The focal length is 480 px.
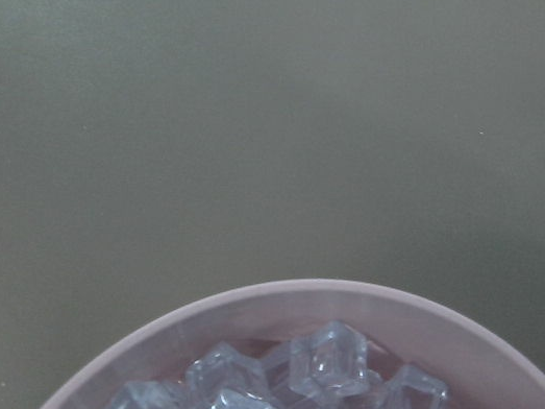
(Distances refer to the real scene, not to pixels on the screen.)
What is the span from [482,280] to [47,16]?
0.277 metres

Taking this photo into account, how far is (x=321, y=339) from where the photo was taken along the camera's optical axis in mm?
180

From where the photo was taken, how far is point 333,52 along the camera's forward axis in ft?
0.939

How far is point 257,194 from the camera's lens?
0.842ft

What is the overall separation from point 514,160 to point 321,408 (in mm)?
188

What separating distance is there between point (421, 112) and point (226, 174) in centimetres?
11.9

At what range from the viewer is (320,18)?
0.292 metres

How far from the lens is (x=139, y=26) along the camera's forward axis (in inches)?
10.96

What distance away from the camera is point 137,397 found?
0.166 metres

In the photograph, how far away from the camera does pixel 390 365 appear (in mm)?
188

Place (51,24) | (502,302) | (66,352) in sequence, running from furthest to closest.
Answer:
(51,24)
(502,302)
(66,352)

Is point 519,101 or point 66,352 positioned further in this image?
point 519,101

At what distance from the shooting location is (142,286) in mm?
237

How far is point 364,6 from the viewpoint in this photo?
29.8cm

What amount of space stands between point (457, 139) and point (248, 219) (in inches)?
5.15

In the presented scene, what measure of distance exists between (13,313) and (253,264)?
0.114m

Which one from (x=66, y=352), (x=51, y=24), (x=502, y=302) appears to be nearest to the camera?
(x=66, y=352)

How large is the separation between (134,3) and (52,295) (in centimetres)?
16.6

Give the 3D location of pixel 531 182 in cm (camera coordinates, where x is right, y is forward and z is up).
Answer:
(15.0, 27.4, 1.3)

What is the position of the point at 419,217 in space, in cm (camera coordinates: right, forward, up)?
(8.0, 26.1, -0.7)

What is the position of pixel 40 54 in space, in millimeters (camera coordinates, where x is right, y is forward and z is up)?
(-124, 267, 80)

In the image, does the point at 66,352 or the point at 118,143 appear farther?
the point at 118,143

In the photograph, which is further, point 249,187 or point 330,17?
point 330,17
